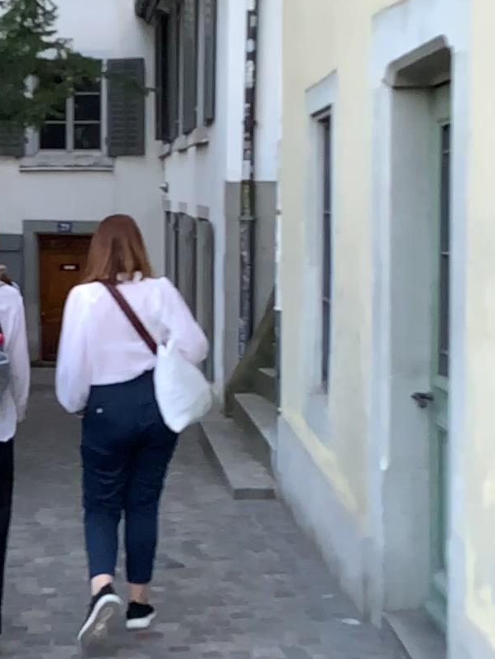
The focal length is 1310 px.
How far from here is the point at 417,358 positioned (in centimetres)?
501

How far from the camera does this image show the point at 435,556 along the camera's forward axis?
5.05 meters

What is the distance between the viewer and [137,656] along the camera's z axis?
16.0ft

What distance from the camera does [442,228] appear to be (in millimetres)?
4798
